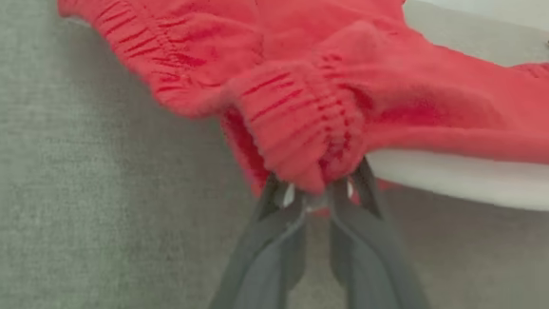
1. Please give distance of the point at [512, 12] from the point at [486, 230]. Give it in centimetres. Use a full sentence.
A string stretched from the point at [512, 12] to the point at [486, 230] would measure 60.2 cm.
2. Please give distance of the point at [4, 113] from the point at [0, 28]. Give it in centimetres. Use a full sentence.
A string stretched from the point at [4, 113] to the point at [0, 28] would measure 5.2 cm.
3. Please give distance of the point at [544, 243] from the point at [113, 9]. Give it in centimetres. Use a full sentence.
A string stretched from the point at [544, 243] to the point at [113, 9] would measure 22.4 cm.
4. Distance of the point at [486, 230] from camera < 14 cm?
no
5. For the point at [0, 28] and the point at [142, 234], whose distance to the camera is larger? Use a full sentence.
Between the point at [0, 28] and the point at [142, 234], the more distant from the lens is the point at [0, 28].
6. how far away is the point at [4, 113] from the camera in this shot
Give it in centimetres. Use a full sentence.
The estimated depth of the point at [4, 113] from the camera is 17.1 cm.
